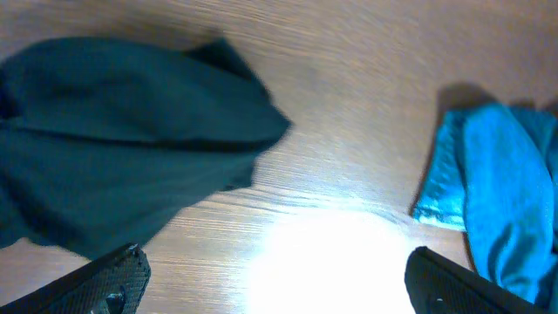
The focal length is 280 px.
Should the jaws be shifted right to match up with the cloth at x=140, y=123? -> no
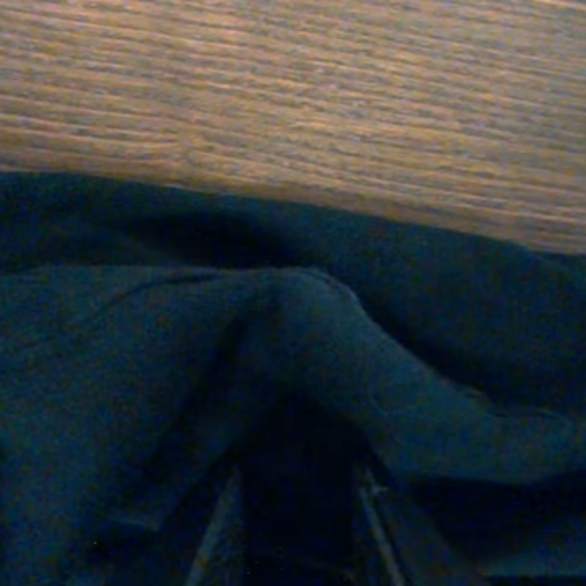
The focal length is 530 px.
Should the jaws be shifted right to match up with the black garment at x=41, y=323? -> no
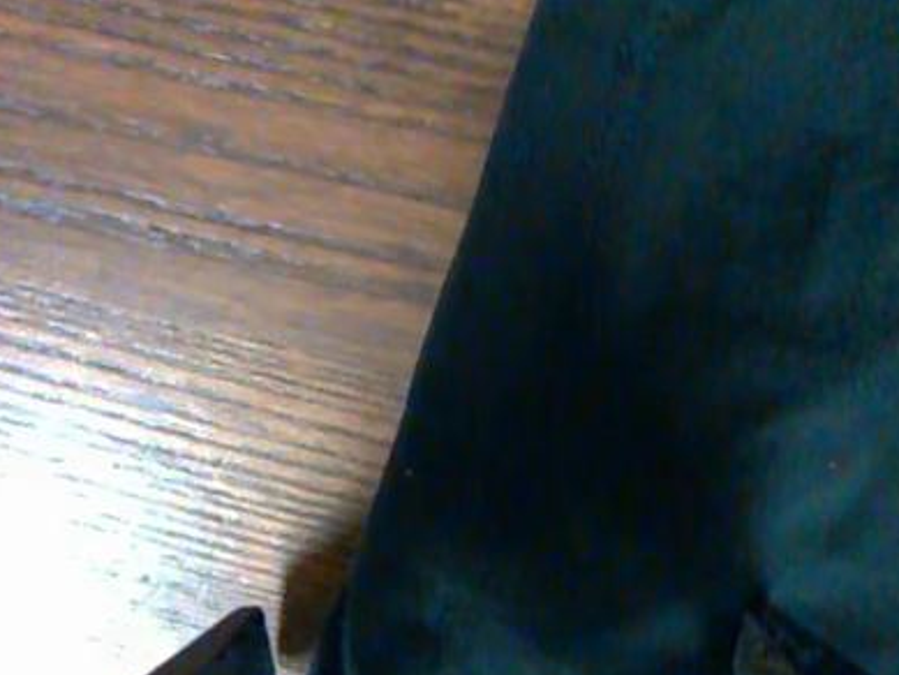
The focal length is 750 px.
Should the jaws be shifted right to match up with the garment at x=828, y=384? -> yes
